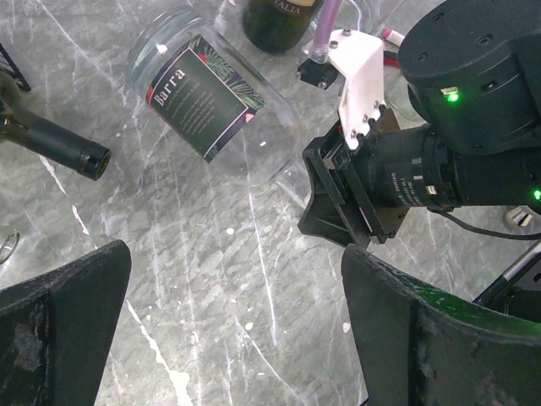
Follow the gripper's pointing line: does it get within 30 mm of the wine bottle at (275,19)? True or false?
false
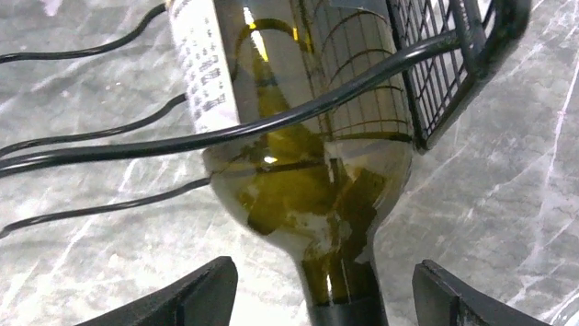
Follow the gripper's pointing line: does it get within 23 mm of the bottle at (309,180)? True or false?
false
